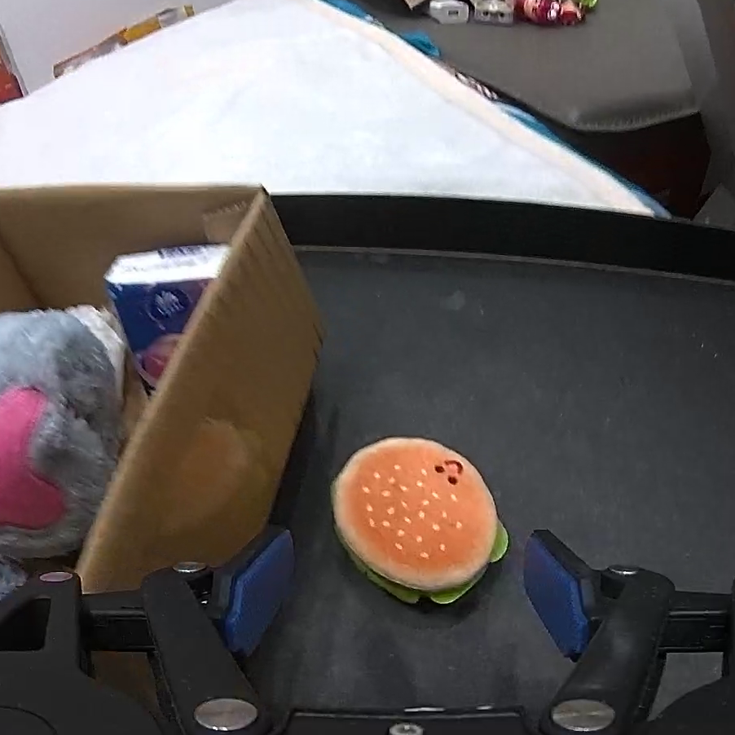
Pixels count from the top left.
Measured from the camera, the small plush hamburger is 18.9 centimetres away.
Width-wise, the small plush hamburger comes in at 5.9 centimetres.
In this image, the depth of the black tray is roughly 25.4 centimetres.
